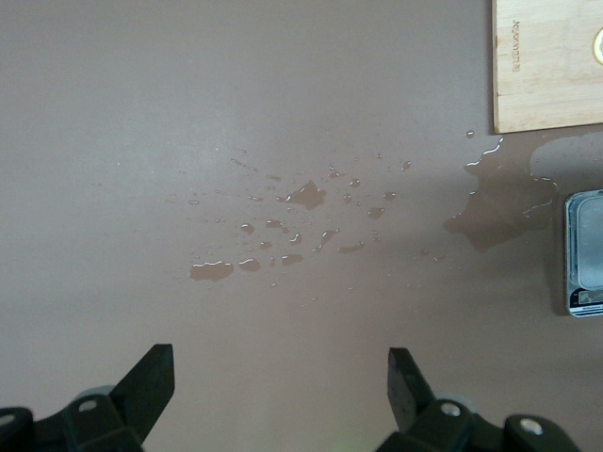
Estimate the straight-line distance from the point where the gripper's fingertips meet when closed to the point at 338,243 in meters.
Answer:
0.433

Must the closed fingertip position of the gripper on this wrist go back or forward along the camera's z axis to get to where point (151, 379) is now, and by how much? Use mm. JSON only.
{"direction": "back", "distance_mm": 35}

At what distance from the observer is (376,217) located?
0.582 m

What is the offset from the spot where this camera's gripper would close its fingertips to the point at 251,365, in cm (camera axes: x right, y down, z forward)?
(-8.2, 17.3, 46.6)

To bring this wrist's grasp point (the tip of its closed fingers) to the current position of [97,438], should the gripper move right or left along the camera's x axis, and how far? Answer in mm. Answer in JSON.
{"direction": "left", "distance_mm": 39}

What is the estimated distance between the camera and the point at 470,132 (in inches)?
21.89

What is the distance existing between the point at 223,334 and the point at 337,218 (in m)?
0.276

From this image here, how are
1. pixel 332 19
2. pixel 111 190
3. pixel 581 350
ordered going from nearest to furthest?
1. pixel 332 19
2. pixel 111 190
3. pixel 581 350

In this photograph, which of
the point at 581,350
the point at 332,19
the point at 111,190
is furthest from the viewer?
the point at 581,350

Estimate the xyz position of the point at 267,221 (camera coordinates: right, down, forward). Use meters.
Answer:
(-0.060, -0.013, 0.585)

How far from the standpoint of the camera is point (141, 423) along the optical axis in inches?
5.05

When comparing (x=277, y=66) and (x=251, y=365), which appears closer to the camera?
(x=277, y=66)

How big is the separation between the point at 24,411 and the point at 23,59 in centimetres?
63.8

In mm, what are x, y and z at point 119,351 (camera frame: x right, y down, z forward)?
(-322, 211, 629)

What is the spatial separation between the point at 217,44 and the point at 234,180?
20.1 cm

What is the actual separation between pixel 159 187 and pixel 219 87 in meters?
0.182

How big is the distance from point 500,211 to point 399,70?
27.1 cm

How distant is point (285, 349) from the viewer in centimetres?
62.4

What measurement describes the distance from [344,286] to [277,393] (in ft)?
0.744

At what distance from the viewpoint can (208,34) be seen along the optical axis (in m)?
0.536

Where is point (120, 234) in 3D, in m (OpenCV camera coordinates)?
(-0.300, 0.007, 0.592)

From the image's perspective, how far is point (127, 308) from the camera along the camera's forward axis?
24.22 inches

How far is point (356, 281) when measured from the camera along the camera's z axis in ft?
1.972

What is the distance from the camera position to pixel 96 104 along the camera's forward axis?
0.555 m

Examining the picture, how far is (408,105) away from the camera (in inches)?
21.68

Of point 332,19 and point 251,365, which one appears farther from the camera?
point 251,365

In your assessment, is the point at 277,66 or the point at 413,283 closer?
the point at 277,66
